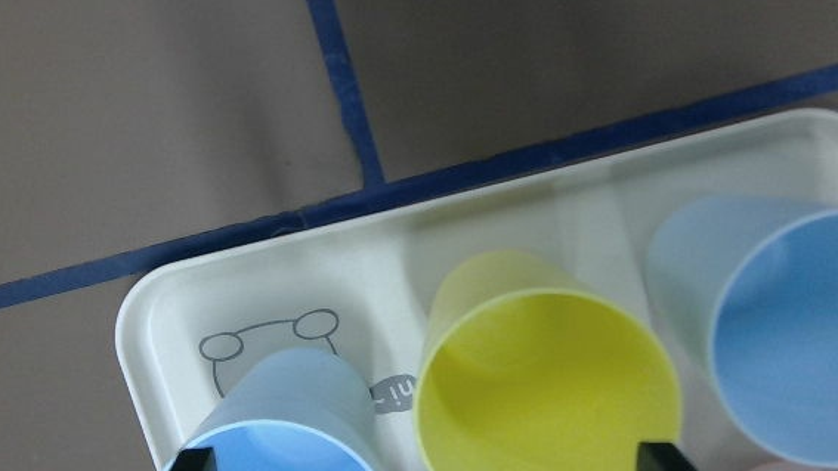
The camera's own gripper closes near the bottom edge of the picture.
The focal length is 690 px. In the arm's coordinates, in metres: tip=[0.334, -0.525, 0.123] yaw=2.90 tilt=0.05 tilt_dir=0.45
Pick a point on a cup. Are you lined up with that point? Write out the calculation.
Cup: at (544, 384)
Where the gripper would land: (414, 312)
Error right in the image ≈ 0.047 m
Error up in the image ≈ -0.020 m
Image right, in the arm's axes = (cos(yaw), sin(yaw)) = (cos(2.90), sin(2.90)) = (-0.971, 0.239)
Image up, in the arm's axes = (-sin(yaw), cos(yaw)) = (-0.239, -0.971)
Move = error right × image right + error up × image up = 0.047 × (-0.971, 0.239) + (-0.020) × (-0.239, -0.971) = (-0.041, 0.031) m
New position = tip + move = (0.334, -0.525) + (-0.041, 0.031) = (0.293, -0.494) m
Distance to move = √((-0.041)² + 0.031²) = 0.051 m
Lined up (within 0.02 m)? 0.051 ≥ 0.02, so no
